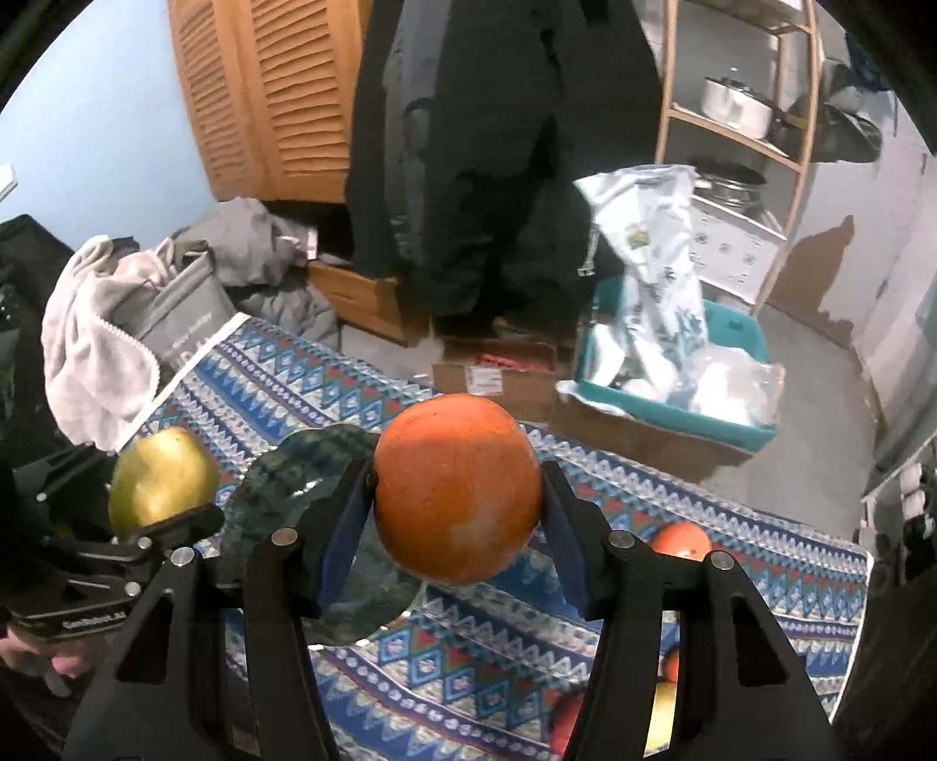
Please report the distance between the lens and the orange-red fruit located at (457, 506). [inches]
About 3.6 in

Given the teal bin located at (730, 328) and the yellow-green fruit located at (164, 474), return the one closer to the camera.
The yellow-green fruit

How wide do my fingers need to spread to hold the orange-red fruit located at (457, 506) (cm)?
About 4.9 cm

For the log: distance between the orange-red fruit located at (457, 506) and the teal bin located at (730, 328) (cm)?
About 71.4 cm

